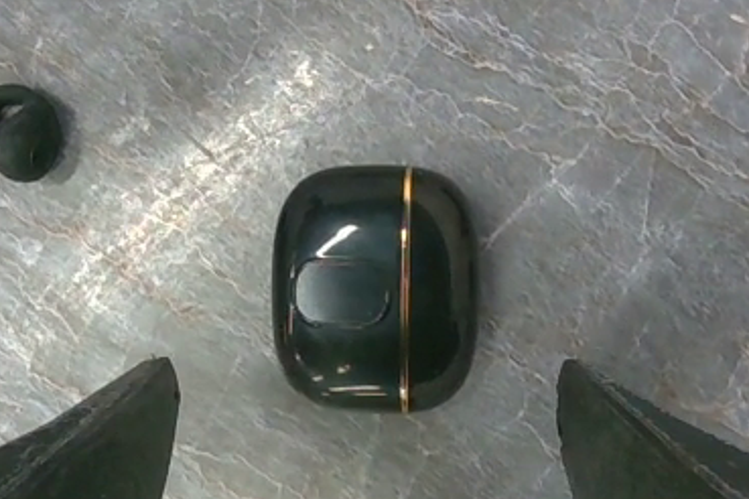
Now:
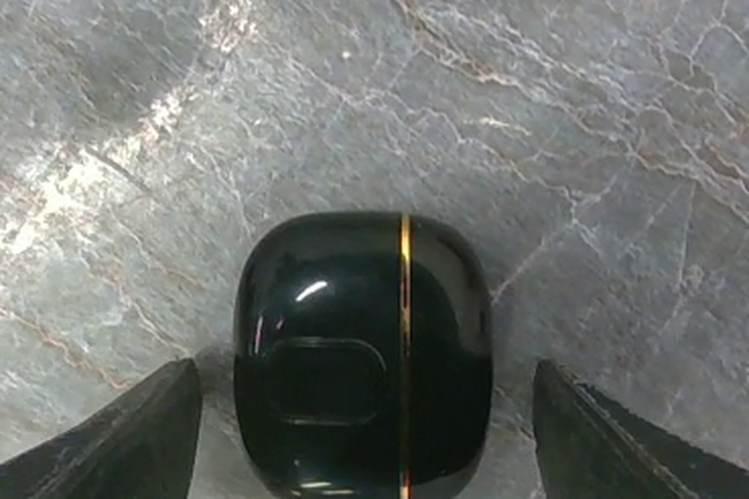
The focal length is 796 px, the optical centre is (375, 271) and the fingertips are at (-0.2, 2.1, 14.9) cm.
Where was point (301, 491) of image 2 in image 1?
[321, 390]
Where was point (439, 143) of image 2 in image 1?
[442, 117]
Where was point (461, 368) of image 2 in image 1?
[451, 288]
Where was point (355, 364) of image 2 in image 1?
[365, 279]
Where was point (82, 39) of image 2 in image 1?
[164, 37]
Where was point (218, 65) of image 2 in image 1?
[268, 56]
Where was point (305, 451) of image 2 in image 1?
[324, 351]
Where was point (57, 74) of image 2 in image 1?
[145, 63]
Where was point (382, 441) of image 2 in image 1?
[386, 343]
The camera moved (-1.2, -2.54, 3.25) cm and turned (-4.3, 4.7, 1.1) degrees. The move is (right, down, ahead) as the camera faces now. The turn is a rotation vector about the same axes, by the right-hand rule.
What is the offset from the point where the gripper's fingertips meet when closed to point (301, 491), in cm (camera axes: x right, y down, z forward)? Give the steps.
In image 1: (321, 390)
Lens distortion: small
Corrected for the turn = (321, 390) rotated by (4.3, -4.7, -1.1) degrees = (257, 332)
Disparity in y = 332 - 491 = -159 px
Pixels from centre = 332 - 271 = 61 px
Depth = (focal length · move down - pixels from centre · move ahead) / disparity = (796 · (-2.54) - 61 · 3.25) / (-159) = (-2021.84 - 198.25) / (-159) = -2220.09 / (-159) = 14.0 cm
Right of the camera = (x - centre x) · depth / focal length = (301 - 375) · 14.0 / 796 = -1.3 cm
Down from the camera = (y - centre y) · depth / focal length = (491 - 271) · 14.0 / 796 = 3.9 cm
From the fingertips = (right, down, depth) - fingertips = (-1.3, 3.9, 14.0) - (-0.2, 2.1, 14.9) = (-1.1, 1.8, -0.9) cm
Is that point where the fingertips would close? yes
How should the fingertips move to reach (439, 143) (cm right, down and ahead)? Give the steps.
In image 1: (442, 117)
Lens distortion: small
Corrected for the turn = (442, 117) rotated by (4.3, -4.7, -1.1) degrees = (374, 54)
Disparity in y = 54 - 143 = -89 px
Pixels from centre = 54 - 271 = -217 px
Depth = (focal length · move down - pixels from centre · move ahead) / disparity = (796 · (-2.54) - (-217) · 3.25) / (-89) = (-2021.84 - (-705.25)) / (-89) = -1316.59 / (-89) = 14.8 cm
Right of the camera = (x - centre x) · depth / focal length = (439 - 375) · 14.8 / 796 = 1.2 cm
Down from the camera = (y - centre y) · depth / focal length = (143 - 271) · 14.8 / 796 = -2.4 cm
From the fingertips = (right, down, depth) - fingertips = (1.2, -2.4, 14.8) - (-0.2, 2.1, 14.9) = (1.4, -4.5, -0.1) cm
Is that point where the fingertips would close? no
